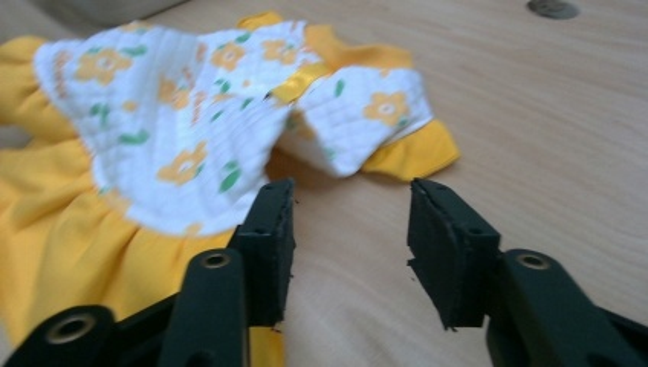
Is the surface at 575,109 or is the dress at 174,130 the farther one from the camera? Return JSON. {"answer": "surface at 575,109"}
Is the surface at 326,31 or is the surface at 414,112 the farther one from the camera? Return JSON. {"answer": "surface at 326,31"}
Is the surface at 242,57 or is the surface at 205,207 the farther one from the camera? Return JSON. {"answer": "surface at 242,57"}
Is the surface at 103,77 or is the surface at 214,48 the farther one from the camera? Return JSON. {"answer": "surface at 214,48"}
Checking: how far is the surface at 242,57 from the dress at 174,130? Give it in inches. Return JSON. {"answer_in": 3.8}
